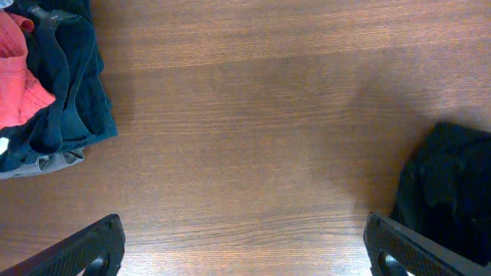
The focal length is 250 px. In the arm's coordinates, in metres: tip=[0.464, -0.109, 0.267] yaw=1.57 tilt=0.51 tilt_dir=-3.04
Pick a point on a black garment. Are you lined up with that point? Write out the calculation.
Black garment: at (442, 208)
Where the gripper would land: (255, 171)
Gap right in the image ≈ 0.253 m
Gap up in the image ≈ -0.045 m
Image right, in the arm's axes = (cos(yaw), sin(yaw)) = (cos(1.57), sin(1.57)) = (0.001, 1.000)
Image up, in the arm's axes = (-sin(yaw), cos(yaw)) = (-1.000, 0.001)
Move = gap right × image right + gap up × image up = 0.253 × (0.001, 1.000) + (-0.045) × (-1.000, 0.001) = (0.045, 0.253) m
Target = tip + move = (0.464, -0.109) + (0.045, 0.253) = (0.509, 0.144) m
Length of the move = √(0.045² + 0.253²) = 0.257 m
Lined up (within 0.02 m)? 0.257 ≥ 0.02, so no
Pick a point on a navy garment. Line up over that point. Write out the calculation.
Navy garment: at (74, 123)
Where the gripper would land: (255, 171)
Gap right in the image ≈ -0.236 m
Gap up in the image ≈ 0.063 m
Image right, in the arm's axes = (cos(yaw), sin(yaw)) = (cos(1.57), sin(1.57)) = (0.001, 1.000)
Image up, in the arm's axes = (-sin(yaw), cos(yaw)) = (-1.000, 0.001)
Move = gap right × image right + gap up × image up = -0.236 × (0.001, 1.000) + 0.063 × (-1.000, 0.001) = (-0.063, -0.236) m
Target = tip + move = (0.464, -0.109) + (-0.063, -0.236) = (0.401, -0.345) m
Length of the move = √((-0.063)² + (-0.236)²) = 0.244 m
Lined up already (within 0.02 m)? 0.244 ≥ 0.02, so no
